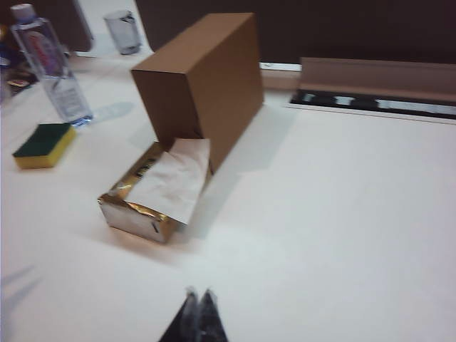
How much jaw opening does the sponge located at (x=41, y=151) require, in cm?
Approx. 11.4 centimeters
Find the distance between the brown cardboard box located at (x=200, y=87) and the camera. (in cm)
Approx. 44.2 centimeters
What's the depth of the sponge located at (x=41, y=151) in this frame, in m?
Approx. 0.585 meters
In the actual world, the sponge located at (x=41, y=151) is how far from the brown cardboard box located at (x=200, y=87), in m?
Approx. 0.340 meters
